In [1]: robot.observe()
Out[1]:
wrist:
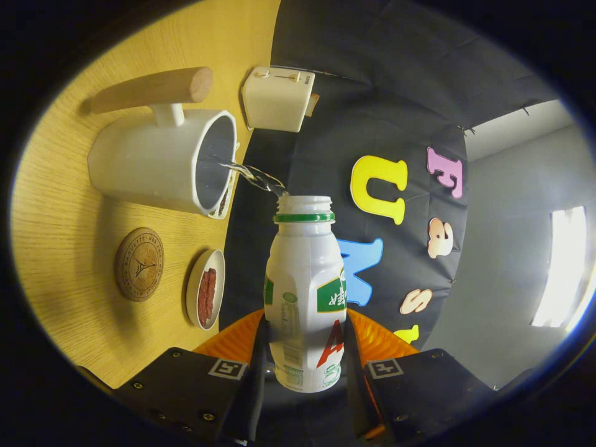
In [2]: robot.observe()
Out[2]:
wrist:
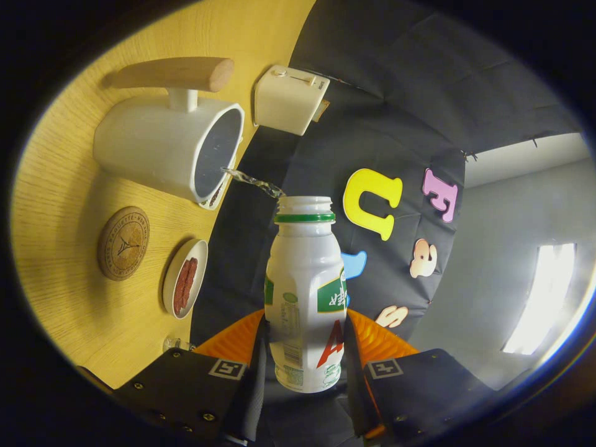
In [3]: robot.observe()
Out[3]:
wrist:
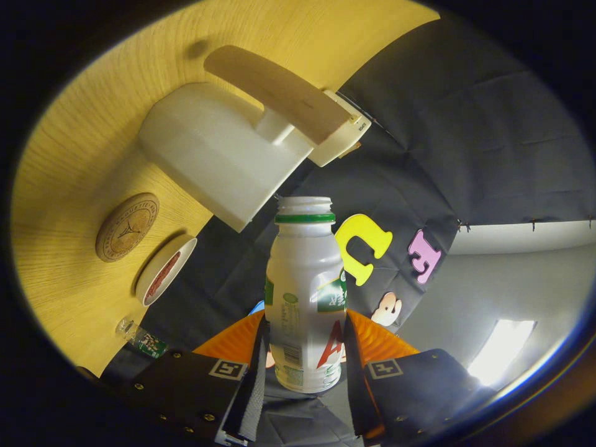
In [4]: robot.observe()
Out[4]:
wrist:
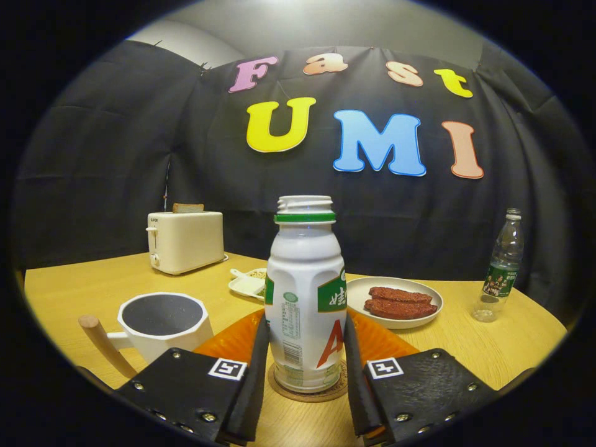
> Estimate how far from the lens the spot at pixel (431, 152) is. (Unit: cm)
51.4
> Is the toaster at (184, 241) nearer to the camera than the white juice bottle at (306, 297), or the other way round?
white juice bottle
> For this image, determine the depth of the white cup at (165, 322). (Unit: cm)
13.9
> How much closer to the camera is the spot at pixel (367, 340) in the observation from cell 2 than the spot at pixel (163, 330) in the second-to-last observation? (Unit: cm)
50.2
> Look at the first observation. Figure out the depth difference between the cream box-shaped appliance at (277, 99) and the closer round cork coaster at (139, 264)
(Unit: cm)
21.9
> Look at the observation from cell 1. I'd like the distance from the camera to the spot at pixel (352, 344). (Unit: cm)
8.5
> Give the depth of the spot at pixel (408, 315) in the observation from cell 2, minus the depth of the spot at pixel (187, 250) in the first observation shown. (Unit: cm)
49.9
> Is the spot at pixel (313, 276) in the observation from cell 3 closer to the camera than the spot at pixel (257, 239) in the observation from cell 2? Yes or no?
yes
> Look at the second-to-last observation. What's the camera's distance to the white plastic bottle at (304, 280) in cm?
10.0
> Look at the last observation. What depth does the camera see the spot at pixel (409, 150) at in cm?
53.9
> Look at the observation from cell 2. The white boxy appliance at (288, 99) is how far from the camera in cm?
37.9
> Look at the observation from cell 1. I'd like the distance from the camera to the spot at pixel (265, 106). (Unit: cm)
40.6
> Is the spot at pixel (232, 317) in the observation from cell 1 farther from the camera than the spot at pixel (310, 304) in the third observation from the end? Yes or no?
yes
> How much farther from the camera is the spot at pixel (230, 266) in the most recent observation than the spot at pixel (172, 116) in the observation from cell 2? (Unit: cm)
45.6
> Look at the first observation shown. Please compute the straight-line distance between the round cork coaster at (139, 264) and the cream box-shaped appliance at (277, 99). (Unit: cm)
44.0
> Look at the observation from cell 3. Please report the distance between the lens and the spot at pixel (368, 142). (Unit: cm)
77.9
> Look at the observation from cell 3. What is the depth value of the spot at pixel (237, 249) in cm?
68.5
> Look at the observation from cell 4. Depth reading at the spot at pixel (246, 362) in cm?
6.5
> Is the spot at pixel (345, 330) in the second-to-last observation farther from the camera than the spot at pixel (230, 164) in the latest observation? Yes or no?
no
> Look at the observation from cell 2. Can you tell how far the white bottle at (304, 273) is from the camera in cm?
10.1
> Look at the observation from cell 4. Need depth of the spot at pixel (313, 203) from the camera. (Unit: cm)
10.6
